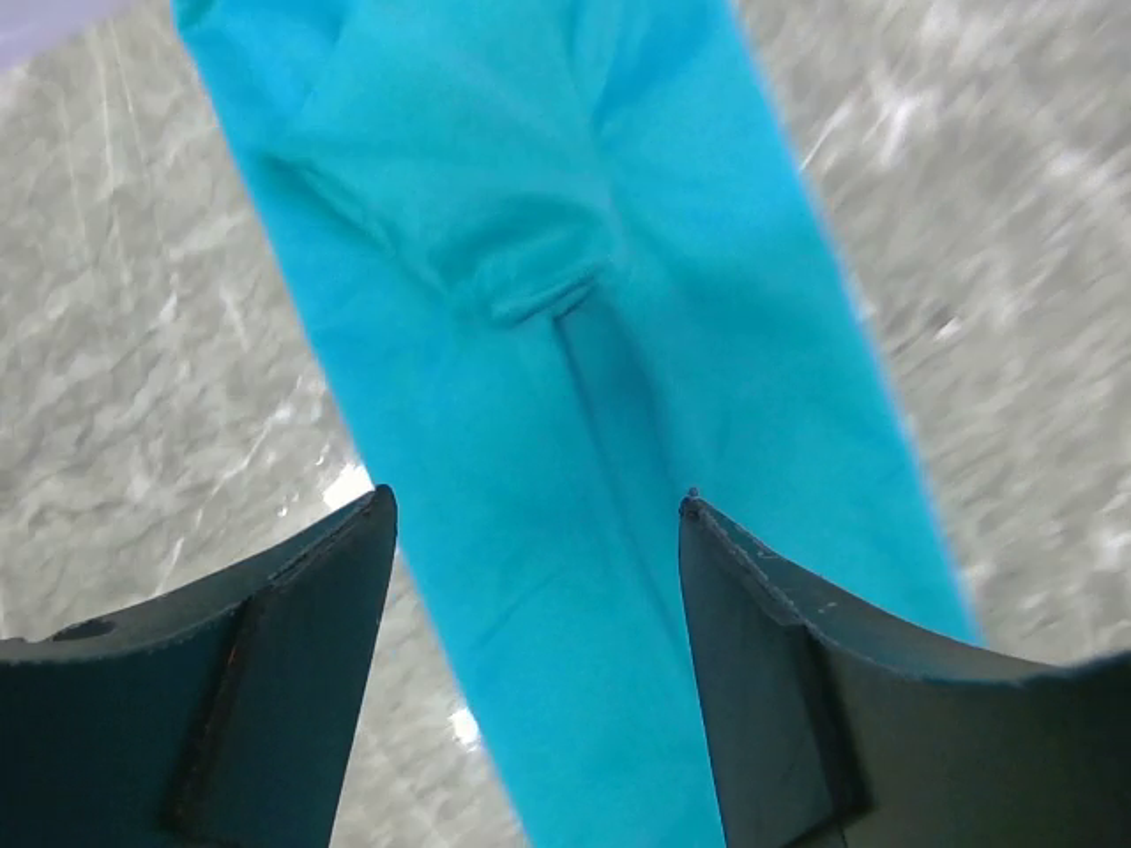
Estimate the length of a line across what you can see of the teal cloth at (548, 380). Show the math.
Physical size ≈ 22.2 cm
Edge pixels: (363, 458), (834, 262)
Size in the image = √((834 − 363)² + (458 − 262)²) = 510 px
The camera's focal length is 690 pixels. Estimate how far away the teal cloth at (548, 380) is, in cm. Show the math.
Distance = focal length × physical size ÷ size in the image = 690 × 22.2 ÷ 510 = 30.0 cm
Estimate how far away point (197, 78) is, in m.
0.292
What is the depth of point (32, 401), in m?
0.298
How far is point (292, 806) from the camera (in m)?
0.095
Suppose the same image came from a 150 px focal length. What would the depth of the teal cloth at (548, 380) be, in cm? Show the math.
Distance = focal length × physical size ÷ size in the image = 150 × 22.2 ÷ 510 = 6.5 cm
